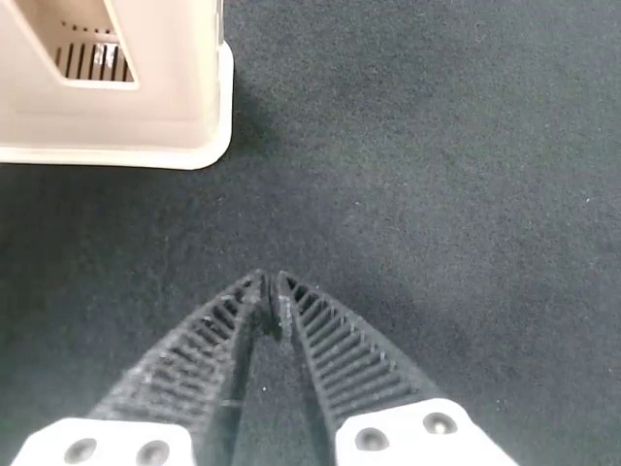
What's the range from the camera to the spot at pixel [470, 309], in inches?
~7.1 inches
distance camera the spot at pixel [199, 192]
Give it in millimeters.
~179 millimeters
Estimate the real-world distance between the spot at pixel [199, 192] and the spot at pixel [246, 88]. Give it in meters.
~0.053 meters
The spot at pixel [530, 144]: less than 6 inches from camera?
no
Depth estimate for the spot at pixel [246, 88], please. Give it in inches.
~7.7 inches
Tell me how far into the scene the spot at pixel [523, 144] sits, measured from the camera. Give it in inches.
~8.2 inches
